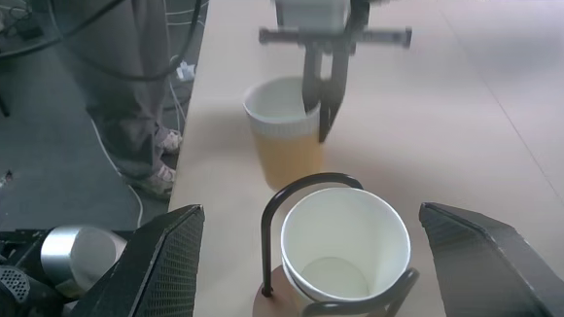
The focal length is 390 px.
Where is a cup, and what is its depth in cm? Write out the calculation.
Position in the image: (288, 146)
Endpoints: (255, 141), (318, 123)
Size in pixels = √((318 - 255)² + (141 - 123)²) = 66 px
Physical size ≈ 5.5 cm
Depth = focal length × physical size / size in pixels = 390 × 5.5 / 66 = 32.5 cm
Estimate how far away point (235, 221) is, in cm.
35.0
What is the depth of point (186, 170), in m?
0.387
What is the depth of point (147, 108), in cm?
114.4
